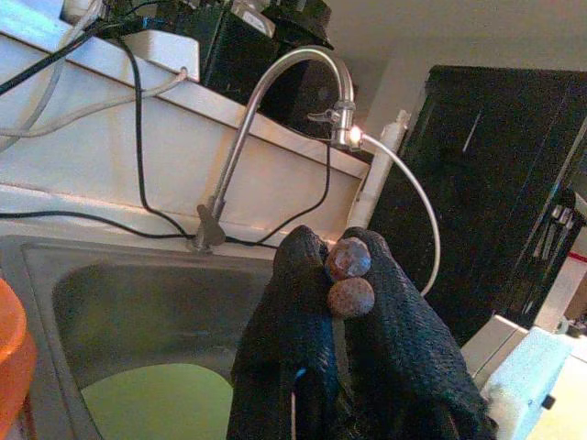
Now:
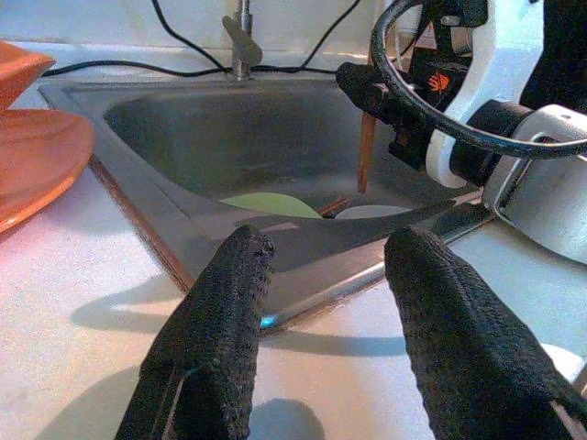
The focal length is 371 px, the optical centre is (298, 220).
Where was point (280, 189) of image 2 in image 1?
[209, 359]
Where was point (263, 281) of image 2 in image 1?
on the gripper
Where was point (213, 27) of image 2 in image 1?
[188, 198]
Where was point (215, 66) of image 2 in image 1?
[180, 232]
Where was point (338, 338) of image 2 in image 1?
out of view
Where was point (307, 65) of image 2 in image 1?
[265, 242]
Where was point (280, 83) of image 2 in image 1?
[235, 261]
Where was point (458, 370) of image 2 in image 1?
on the gripper
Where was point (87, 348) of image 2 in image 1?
out of view
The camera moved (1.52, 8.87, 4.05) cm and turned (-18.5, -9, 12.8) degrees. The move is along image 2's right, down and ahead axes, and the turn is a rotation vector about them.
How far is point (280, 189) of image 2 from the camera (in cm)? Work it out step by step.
Match in image 1: (209, 359)
Lens distortion: small
With the camera's turn undone = (209, 359) rotated by (18.5, 9, -12.8) degrees = (290, 241)
Disparity in y = 241 − 189 = 52 px
Pixels from centre = 241 − 220 = 21 px
Depth = (focal length × move down − pixels from centre × move ahead) ÷ disparity = (371 × 8.87 − 21 × 4.05) ÷ 52 = (3290.77 − 85.05) ÷ 52 = 3205.72 ÷ 52 = 61.6 cm
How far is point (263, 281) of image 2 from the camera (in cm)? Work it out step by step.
Match in image 1: it moves with the camera, so can't triangulate
Estimated depth ≈ 9.1 cm
